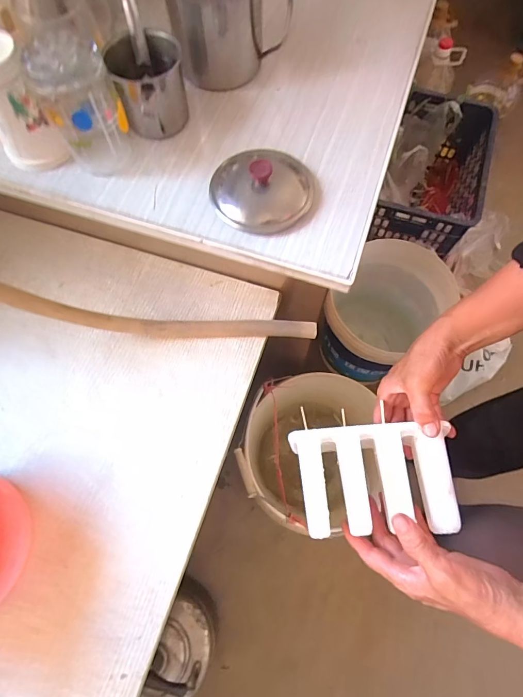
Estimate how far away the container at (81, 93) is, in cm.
34.4
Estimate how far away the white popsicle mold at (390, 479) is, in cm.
37.5
